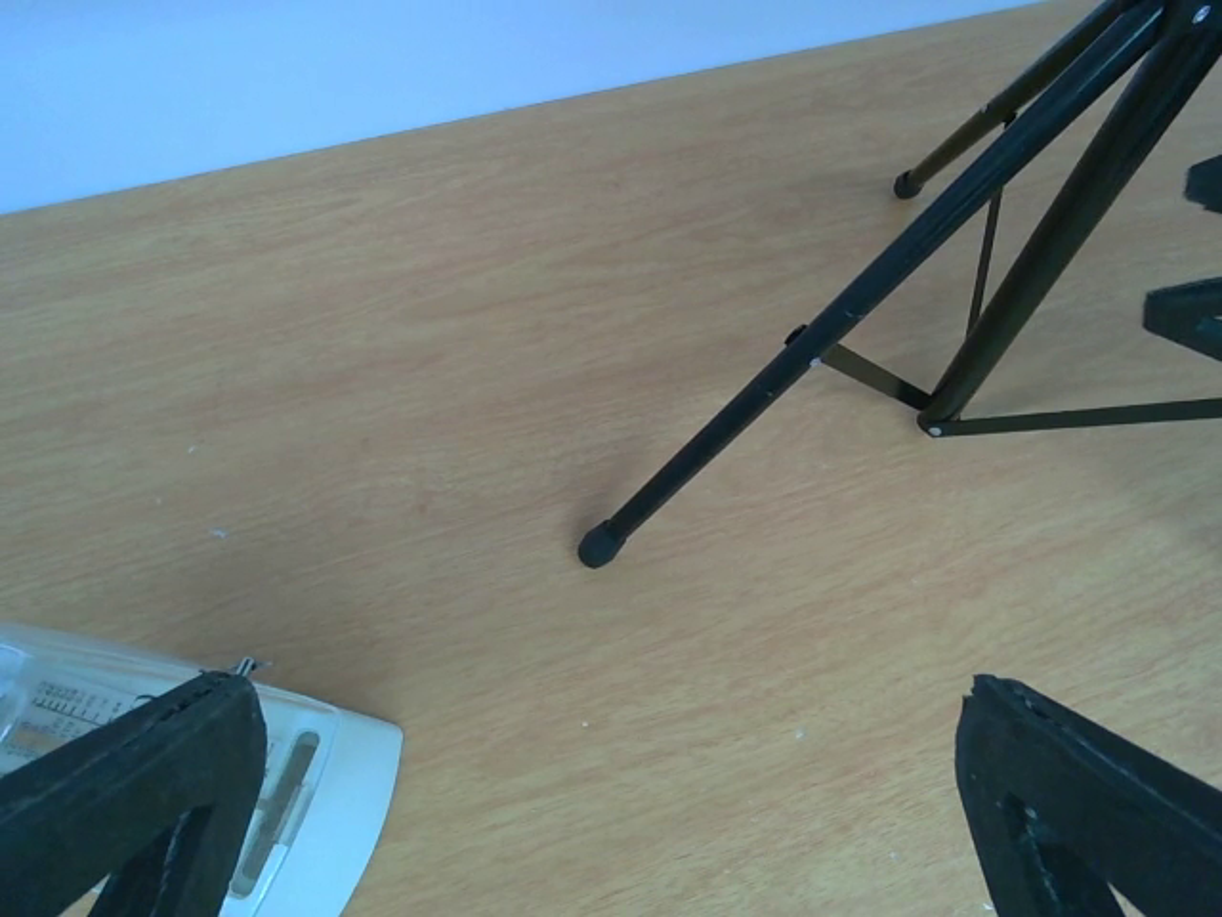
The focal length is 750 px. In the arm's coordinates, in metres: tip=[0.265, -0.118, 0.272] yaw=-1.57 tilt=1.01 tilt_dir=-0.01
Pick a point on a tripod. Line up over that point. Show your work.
Tripod: at (1173, 33)
Spot straight below the gripper: (600, 859)
Error right in the picture ≈ 0.162 m
Error up in the picture ≈ 0.196 m
Picture right, in the arm's axes = (cos(yaw), sin(yaw)) = (cos(-1.57), sin(-1.57)) = (0.001, -1.000)
Picture up, in the arm's axes = (-sin(yaw), cos(yaw)) = (1.000, 0.001)
Move = error right * picture right + error up * picture up = 0.162 * (0.001, -1.000) + 0.196 * (1.000, 0.001) = (0.196, -0.162) m
New position = tip + move = (0.265, -0.118) + (0.196, -0.162) = (0.461, -0.280) m
Length of the move = sqrt(0.196^2 + (-0.162)^2) = 0.254 m
Lined up before the move (within 0.02 m)? 0.254 >= 0.02, so no
